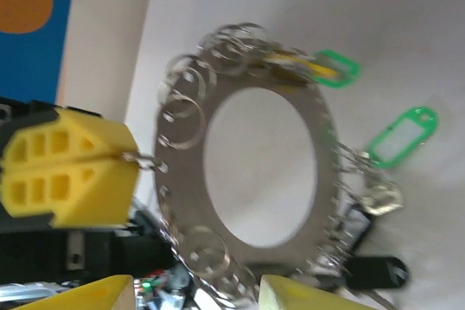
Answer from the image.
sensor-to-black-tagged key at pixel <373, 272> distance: 9.1 inches
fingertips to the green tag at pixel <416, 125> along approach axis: 5.7 inches
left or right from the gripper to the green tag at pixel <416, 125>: right
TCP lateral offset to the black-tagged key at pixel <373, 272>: 4.8 inches to the right
